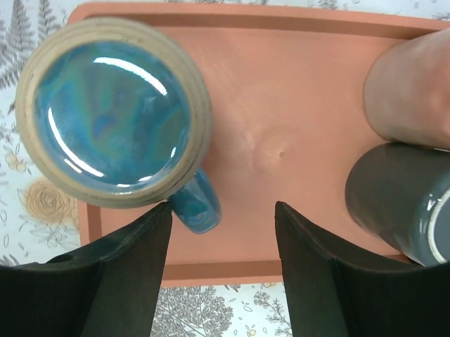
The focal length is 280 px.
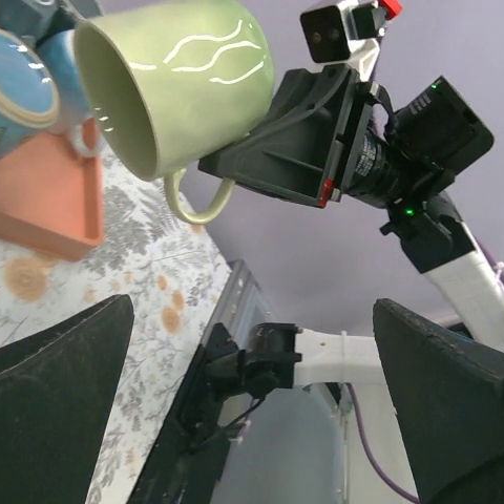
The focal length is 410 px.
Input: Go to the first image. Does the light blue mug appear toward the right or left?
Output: Left.
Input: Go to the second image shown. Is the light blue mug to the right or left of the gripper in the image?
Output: Left.
